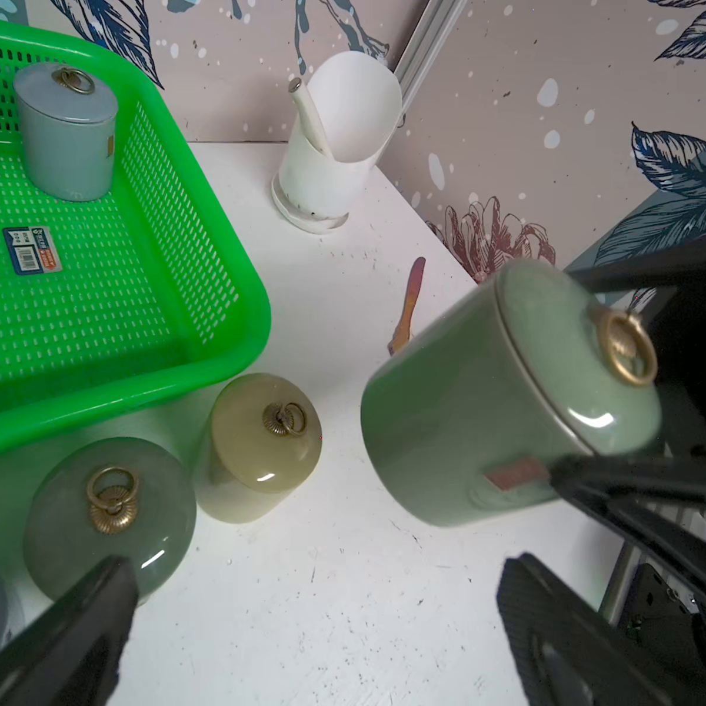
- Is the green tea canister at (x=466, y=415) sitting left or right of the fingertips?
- Right
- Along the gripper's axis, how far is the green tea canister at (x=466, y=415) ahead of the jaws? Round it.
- 4 cm
